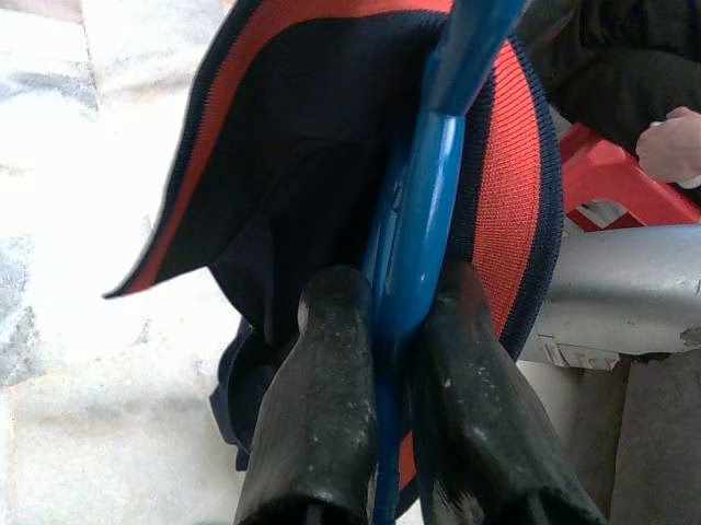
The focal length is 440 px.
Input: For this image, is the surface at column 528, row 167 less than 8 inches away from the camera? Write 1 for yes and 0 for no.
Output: 1
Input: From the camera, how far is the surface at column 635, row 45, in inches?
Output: 27.0 inches
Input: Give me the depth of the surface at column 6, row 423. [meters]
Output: 0.611 meters
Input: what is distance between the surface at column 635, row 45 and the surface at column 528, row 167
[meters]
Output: 0.789 meters
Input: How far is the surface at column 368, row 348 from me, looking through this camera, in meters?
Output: 0.067 meters
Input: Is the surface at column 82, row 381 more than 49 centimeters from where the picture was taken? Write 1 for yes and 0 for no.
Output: 1
